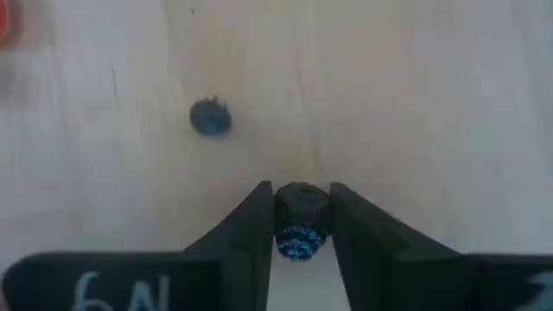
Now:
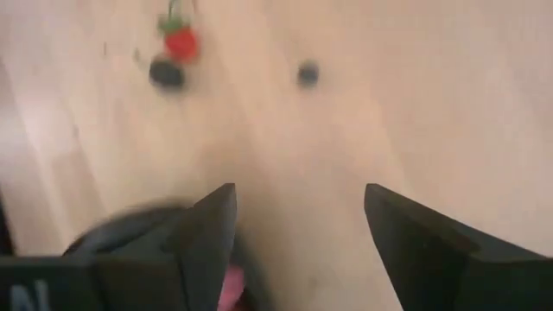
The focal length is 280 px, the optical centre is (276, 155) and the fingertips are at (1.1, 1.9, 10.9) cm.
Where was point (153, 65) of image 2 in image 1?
out of view
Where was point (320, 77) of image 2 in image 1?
[234, 121]
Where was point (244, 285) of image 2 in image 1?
out of view
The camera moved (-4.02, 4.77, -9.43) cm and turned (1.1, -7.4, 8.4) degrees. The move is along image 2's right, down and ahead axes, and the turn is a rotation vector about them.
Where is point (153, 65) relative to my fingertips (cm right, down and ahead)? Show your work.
Same point in image 1: out of view, so can't triangulate
Estimated depth ≈ 21.9 cm
Right of the camera = (x - centre x) * depth / focal length = (153 - 276) * 21.9 / 280 = -9.6 cm
Down from the camera = (y - centre y) * depth / focal length = (65 - 155) * 21.9 / 280 = -7.0 cm
Offset = (right, down, depth) - fingertips = (-9.6, -7.0, 21.9) - (1.1, 1.9, 10.9) = (-10.7, -8.9, 11.0) cm
Is that point where the fingertips would close? no
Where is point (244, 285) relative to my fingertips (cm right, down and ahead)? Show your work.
Same point in image 1: out of view, so can't triangulate
Estimated depth ≈ 19.7 cm
Right of the camera = (x - centre x) * depth / focal length = (244 - 276) * 19.7 / 280 = -2.3 cm
Down from the camera = (y - centre y) * depth / focal length = (285 - 155) * 19.7 / 280 = 9.1 cm
Offset = (right, down, depth) - fingertips = (-2.3, 9.1, 19.7) - (1.1, 1.9, 10.9) = (-3.4, 7.2, 8.8) cm
Is that point where the fingertips would close? no
